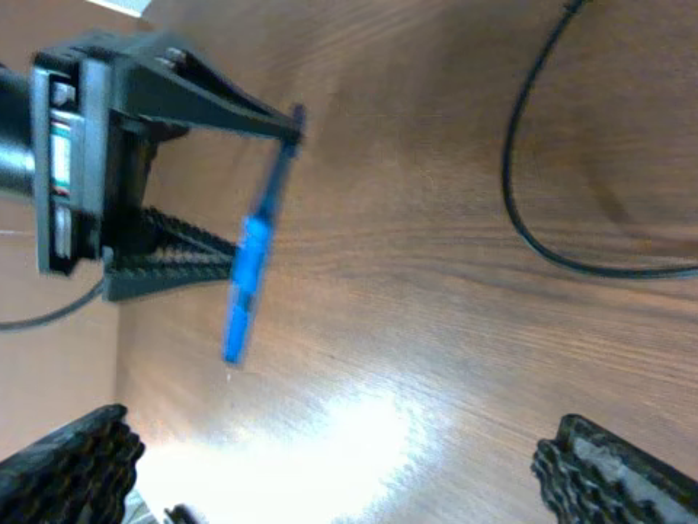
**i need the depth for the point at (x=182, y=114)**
Roughly 0.189 m.

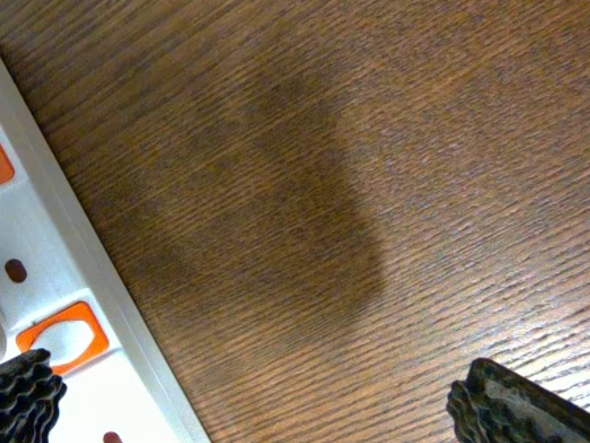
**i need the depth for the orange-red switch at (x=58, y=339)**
Roughly 0.113 m.

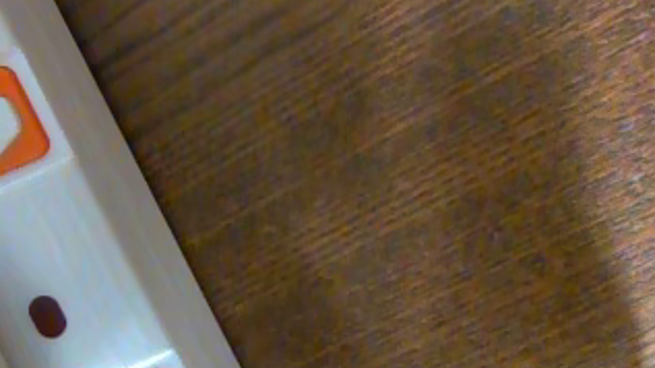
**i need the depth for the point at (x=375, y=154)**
Roughly 0.121 m.

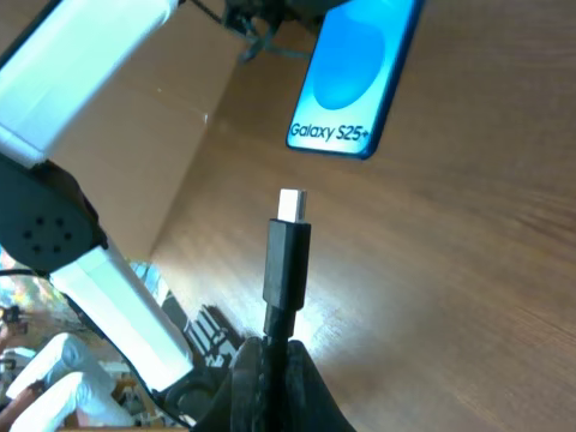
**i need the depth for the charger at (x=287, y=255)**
Roughly 0.090 m.

